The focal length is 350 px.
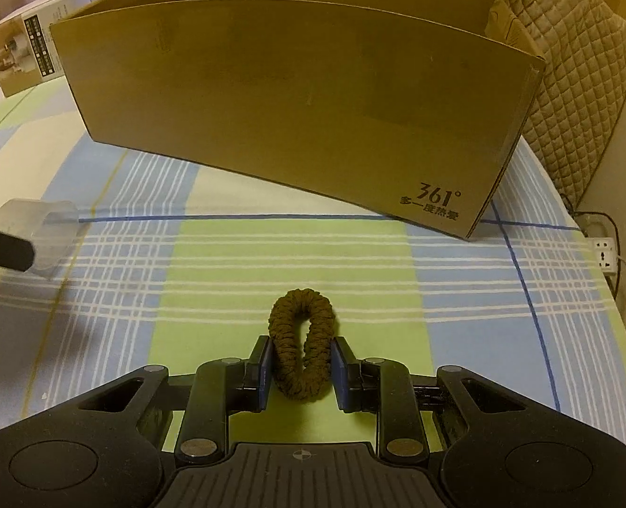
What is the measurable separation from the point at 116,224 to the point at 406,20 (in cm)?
21.7

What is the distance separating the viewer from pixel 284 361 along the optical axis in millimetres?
140

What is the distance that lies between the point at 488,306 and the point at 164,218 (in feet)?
0.704

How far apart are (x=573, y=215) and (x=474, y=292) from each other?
736 millimetres

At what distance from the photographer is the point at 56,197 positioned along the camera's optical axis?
0.235 m

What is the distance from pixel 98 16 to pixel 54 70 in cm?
35.9

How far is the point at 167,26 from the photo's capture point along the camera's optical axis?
160mm

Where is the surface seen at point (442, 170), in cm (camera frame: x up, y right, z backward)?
(4.7, 7.2, -18.4)

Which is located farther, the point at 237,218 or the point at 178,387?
the point at 237,218

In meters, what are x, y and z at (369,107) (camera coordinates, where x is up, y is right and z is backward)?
(0.076, 0.030, -0.169)

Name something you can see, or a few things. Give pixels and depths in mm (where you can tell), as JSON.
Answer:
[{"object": "cardboard box", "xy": [297, 92], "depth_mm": 177}, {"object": "hair tie", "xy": [300, 345]}, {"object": "checked tablecloth", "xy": [254, 260], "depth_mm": 205}]

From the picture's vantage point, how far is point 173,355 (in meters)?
0.166

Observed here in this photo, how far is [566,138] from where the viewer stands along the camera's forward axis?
0.578m

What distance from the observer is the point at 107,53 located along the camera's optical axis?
187 millimetres

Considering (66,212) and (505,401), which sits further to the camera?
(66,212)

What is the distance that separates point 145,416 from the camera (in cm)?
6.5

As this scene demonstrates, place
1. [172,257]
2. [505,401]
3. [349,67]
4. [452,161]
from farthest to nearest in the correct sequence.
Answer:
1. [172,257]
2. [452,161]
3. [349,67]
4. [505,401]

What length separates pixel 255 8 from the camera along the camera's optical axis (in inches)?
5.55
